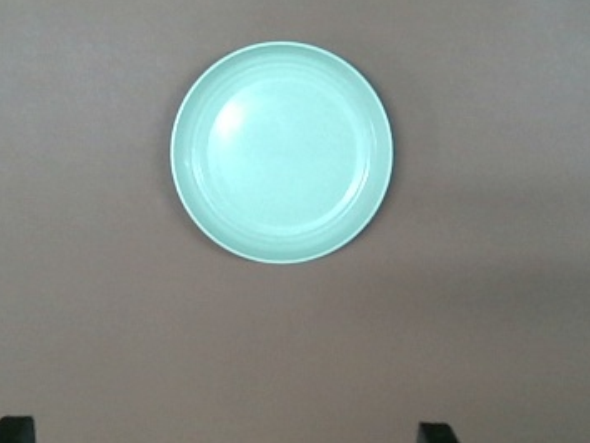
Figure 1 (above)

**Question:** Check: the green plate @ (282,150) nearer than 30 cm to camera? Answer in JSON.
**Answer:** {"answer": false}

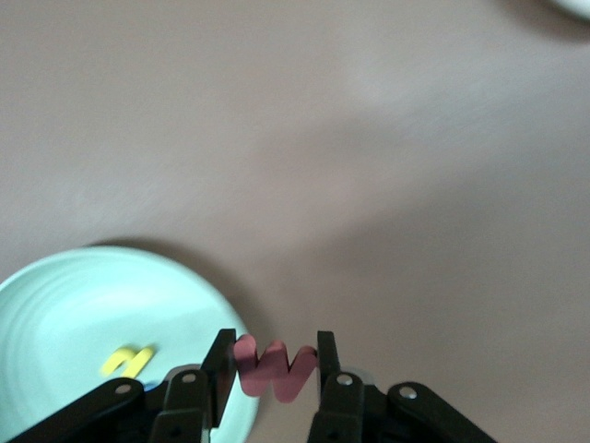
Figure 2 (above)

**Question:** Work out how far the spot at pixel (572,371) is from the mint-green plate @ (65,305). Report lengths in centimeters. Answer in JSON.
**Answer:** {"answer_cm": 41.1}

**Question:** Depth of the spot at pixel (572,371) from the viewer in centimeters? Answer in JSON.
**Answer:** {"answer_cm": 30.3}

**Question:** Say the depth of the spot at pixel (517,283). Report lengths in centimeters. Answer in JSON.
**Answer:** {"answer_cm": 28.7}

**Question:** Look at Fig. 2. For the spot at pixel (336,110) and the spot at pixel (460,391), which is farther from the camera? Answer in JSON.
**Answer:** {"answer": "spot at pixel (460,391)"}

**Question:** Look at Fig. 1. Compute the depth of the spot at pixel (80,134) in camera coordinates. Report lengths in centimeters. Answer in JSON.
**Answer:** {"answer_cm": 60.0}

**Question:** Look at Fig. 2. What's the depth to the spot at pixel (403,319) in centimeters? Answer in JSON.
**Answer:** {"answer_cm": 28.4}

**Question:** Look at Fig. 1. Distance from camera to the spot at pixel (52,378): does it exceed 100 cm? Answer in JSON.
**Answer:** {"answer": false}

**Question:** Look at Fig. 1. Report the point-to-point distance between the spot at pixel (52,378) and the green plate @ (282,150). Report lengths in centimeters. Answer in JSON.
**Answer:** {"answer_cm": 32.1}

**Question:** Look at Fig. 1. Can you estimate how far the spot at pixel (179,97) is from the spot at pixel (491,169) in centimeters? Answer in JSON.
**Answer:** {"answer_cm": 30.0}

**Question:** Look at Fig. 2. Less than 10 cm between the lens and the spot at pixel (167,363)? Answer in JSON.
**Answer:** {"answer": false}

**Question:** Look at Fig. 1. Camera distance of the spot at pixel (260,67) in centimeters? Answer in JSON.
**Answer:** {"answer_cm": 58.6}

